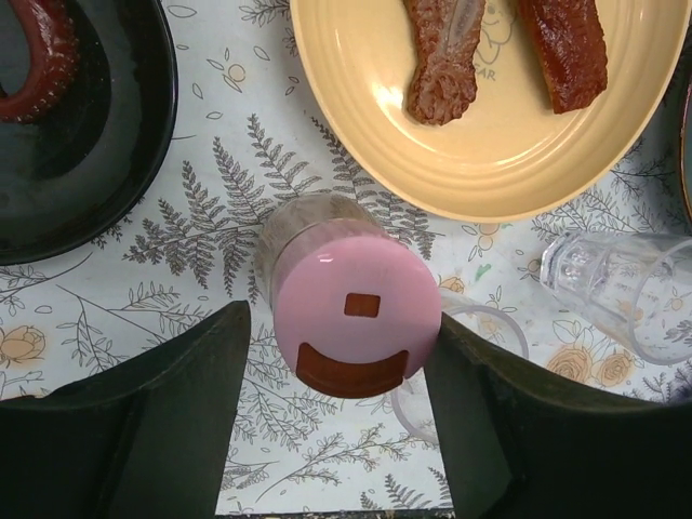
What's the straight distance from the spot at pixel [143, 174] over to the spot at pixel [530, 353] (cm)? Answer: 24.9 centimeters.
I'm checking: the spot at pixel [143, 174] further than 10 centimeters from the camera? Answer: Yes.
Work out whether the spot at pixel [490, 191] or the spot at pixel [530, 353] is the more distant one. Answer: The spot at pixel [530, 353].
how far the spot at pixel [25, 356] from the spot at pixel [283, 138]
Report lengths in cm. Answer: 16.0 centimeters.
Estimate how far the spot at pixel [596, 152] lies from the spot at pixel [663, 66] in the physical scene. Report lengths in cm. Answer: 5.2 centimeters.
